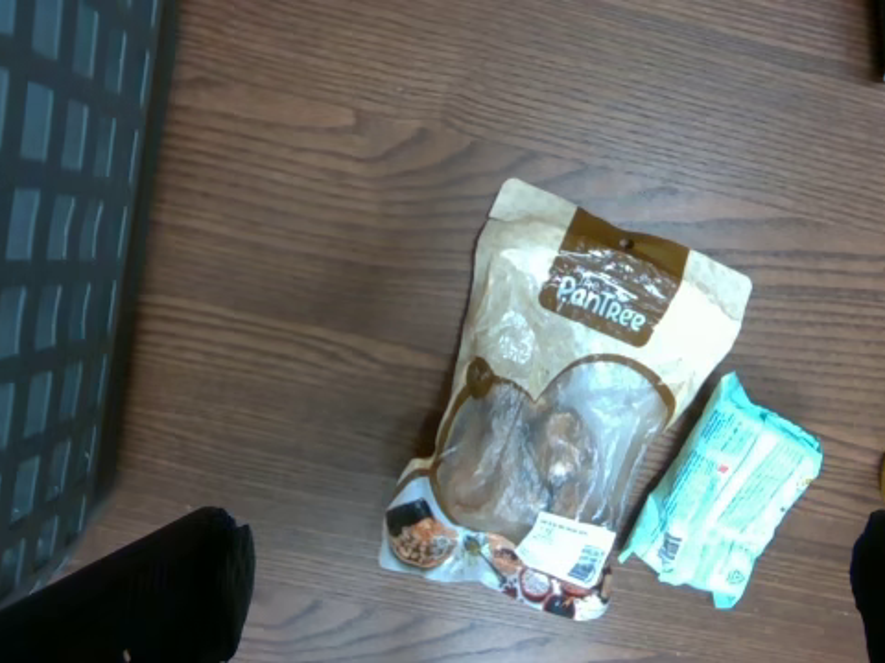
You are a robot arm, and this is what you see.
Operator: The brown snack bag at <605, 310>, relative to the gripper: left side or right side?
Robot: right
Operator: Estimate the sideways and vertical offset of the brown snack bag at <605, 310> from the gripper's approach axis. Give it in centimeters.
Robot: right 4.1 and down 6.4
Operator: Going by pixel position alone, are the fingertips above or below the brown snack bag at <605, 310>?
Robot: below
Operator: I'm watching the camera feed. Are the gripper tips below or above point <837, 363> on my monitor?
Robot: below
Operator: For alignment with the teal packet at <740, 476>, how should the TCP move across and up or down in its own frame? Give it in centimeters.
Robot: right 11.8 and down 14.9
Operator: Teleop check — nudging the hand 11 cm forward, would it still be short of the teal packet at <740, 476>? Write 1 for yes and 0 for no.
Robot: 1
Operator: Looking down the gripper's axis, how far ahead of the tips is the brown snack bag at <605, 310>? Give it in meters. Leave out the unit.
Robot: 0.238
